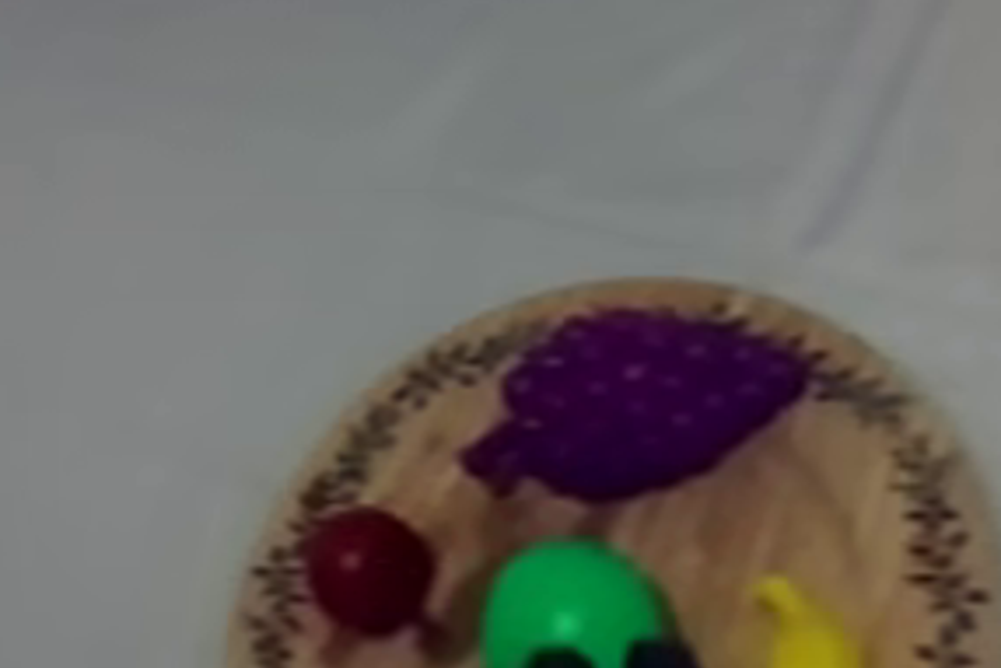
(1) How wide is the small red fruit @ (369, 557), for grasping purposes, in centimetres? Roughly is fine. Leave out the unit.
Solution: 5
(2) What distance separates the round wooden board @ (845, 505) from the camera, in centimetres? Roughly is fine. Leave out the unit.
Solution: 49
